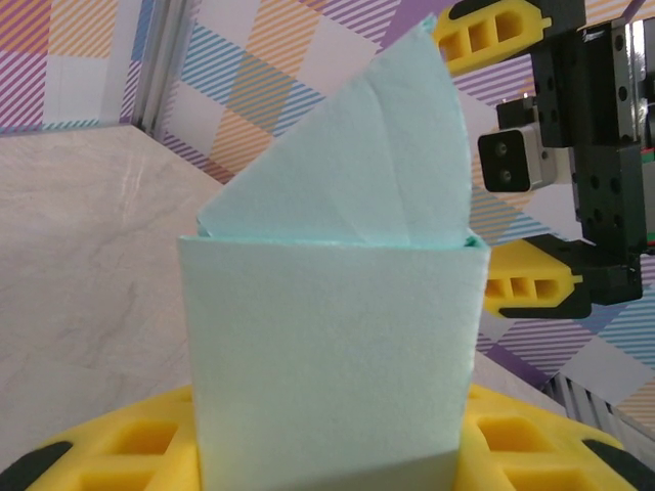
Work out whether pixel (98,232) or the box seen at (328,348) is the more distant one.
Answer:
Pixel (98,232)
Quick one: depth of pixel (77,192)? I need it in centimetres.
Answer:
About 41.5 cm
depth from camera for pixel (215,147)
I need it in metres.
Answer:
About 0.642 m
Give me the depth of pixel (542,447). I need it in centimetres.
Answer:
About 6.2 cm
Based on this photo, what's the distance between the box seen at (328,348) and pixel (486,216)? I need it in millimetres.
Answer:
About 519 mm
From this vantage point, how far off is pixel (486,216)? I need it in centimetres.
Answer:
About 52.8 cm
